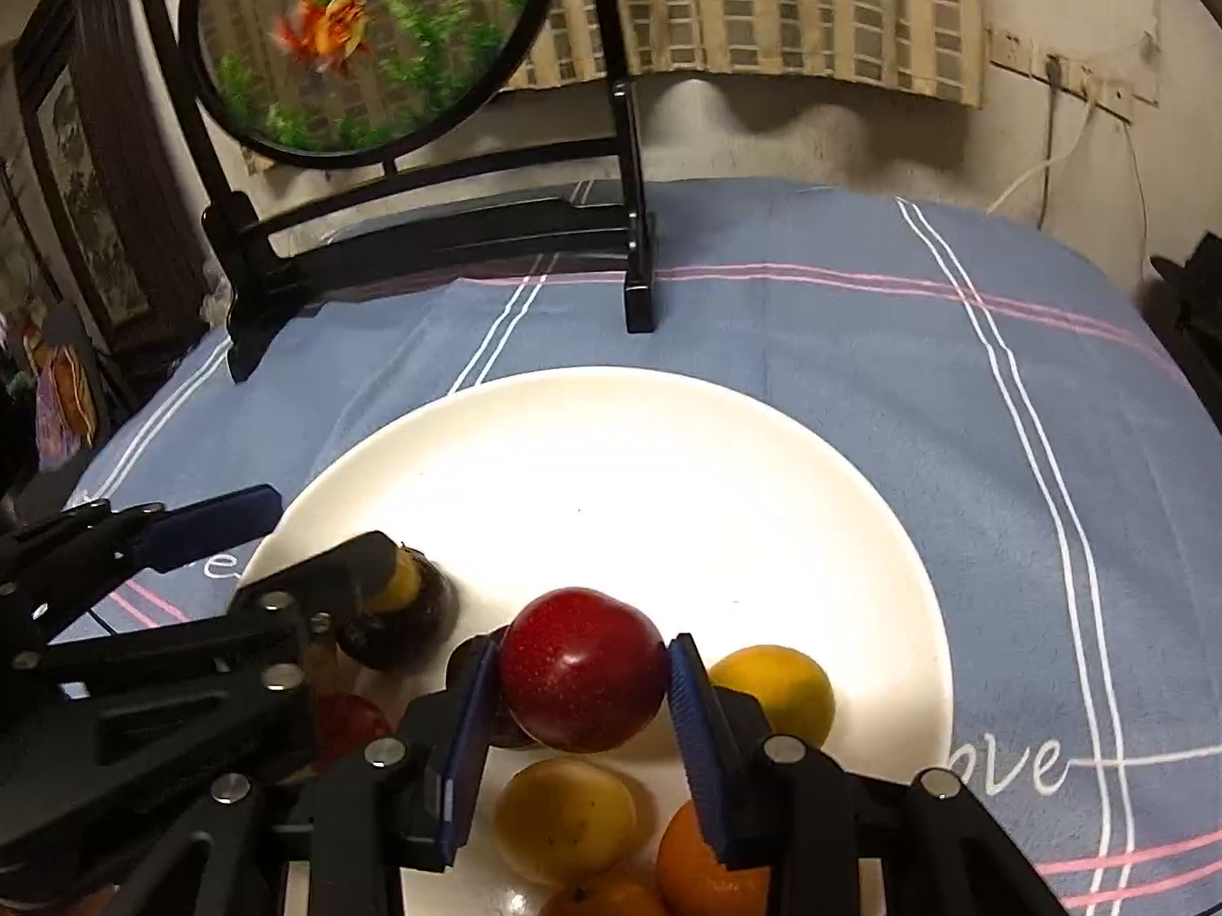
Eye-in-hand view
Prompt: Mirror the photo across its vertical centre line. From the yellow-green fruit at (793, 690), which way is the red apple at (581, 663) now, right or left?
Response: right

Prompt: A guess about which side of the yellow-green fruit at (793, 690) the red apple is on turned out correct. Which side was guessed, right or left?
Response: left

